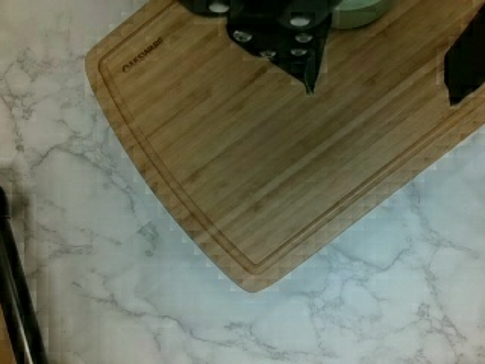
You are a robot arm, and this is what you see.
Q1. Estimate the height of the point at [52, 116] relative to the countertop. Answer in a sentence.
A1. Measured up from the countertop, the point at [52, 116] is at 0.000 meters.

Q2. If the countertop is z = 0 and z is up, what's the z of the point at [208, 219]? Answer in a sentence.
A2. Relative to the countertop, the height of the point at [208, 219] is 0.018 meters.

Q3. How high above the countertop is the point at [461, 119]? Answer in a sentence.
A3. Relative to the countertop, the height of the point at [461, 119] is 0.015 meters.

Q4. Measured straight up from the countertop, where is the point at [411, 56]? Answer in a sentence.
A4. Measured up from the countertop, the point at [411, 56] is at 0.019 meters.

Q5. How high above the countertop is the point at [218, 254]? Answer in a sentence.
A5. Relative to the countertop, the height of the point at [218, 254] is 0.017 meters.

